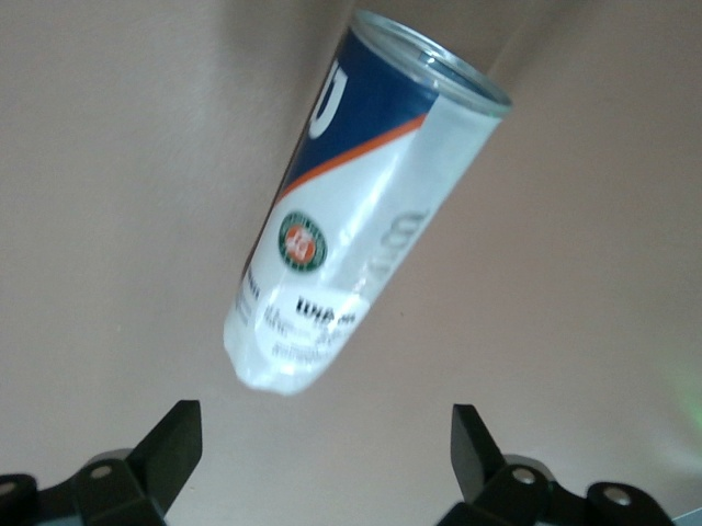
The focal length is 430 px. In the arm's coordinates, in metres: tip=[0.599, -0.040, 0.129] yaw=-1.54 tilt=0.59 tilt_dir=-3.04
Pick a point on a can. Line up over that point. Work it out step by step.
Can: at (403, 115)
Spot straight below the gripper: (327, 307)
Offset right in the image ≈ 0.033 m
Offset up in the image ≈ 0.097 m
Image right, in the arm's axes = (cos(yaw), sin(yaw)) = (cos(-1.54), sin(-1.54)) = (0.031, -1.000)
Image up, in the arm's axes = (-sin(yaw), cos(yaw)) = (1.000, 0.031)
Move = offset right × image right + offset up × image up = 0.033 × (0.031, -1.000) + 0.097 × (1.000, 0.031) = (0.098, -0.030) m
New position = tip + move = (0.599, -0.040) + (0.098, -0.030) = (0.697, -0.070) m
Length of the move = √(0.098² + (-0.030)²) = 0.102 m
Lined up to begin with (within 0.02 m)? 0.102 ≥ 0.02, so no
